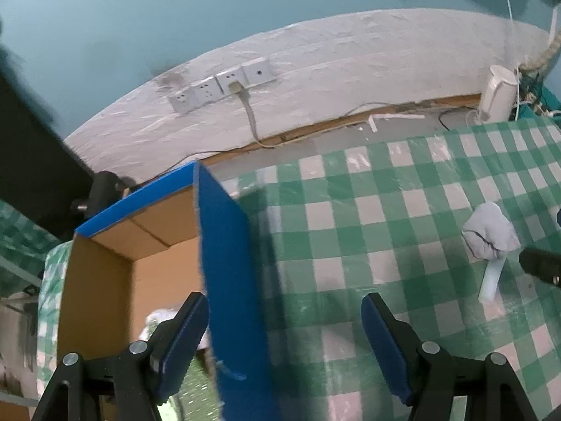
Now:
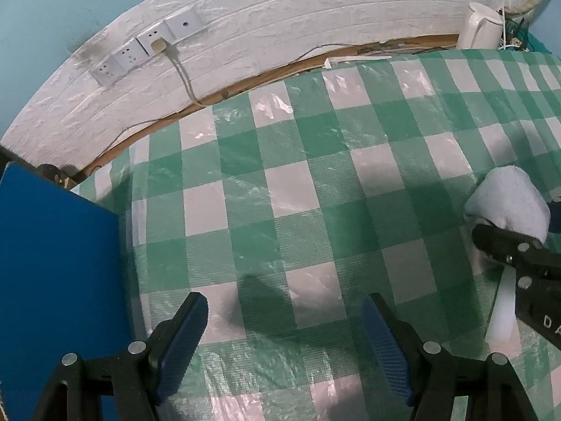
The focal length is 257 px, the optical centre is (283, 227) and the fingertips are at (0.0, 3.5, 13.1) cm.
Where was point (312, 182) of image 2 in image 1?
[381, 207]
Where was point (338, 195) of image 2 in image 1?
[395, 215]
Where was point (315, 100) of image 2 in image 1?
[382, 160]
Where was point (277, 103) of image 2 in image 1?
[362, 160]
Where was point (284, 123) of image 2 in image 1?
[366, 172]
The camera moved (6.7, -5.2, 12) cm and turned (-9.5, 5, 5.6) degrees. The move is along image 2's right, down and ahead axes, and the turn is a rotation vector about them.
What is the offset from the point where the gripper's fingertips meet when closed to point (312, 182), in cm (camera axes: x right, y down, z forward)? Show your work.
In image 1: (381, 207)
Lens distortion: too large to triangulate
Depth by eye ≈ 16.7 cm
Right of the camera = (x - centre x) * depth / focal length = (312 - 283) * 16.7 / 257 = 1.9 cm
Down from the camera = (y - centre y) * depth / focal length = (182 - 227) * 16.7 / 257 = -2.9 cm
From the fingertips = (right, down, depth) - fingertips = (1.9, -2.9, 16.7) - (0.0, 3.5, 13.1) = (1.9, -6.4, 3.6) cm
Is that point where the fingertips would close? no
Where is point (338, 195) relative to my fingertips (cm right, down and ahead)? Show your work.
In image 1: (395, 215)
Lens distortion: too large to triangulate
Depth by eye ≈ 16.3 cm
Right of the camera = (x - centre x) * depth / focal length = (338 - 283) * 16.3 / 257 = 3.5 cm
Down from the camera = (y - centre y) * depth / focal length = (195 - 227) * 16.3 / 257 = -2.0 cm
From the fingertips = (right, down, depth) - fingertips = (3.5, -2.0, 16.3) - (0.0, 3.5, 13.1) = (3.5, -5.5, 3.2) cm
Is that point where the fingertips would close? no
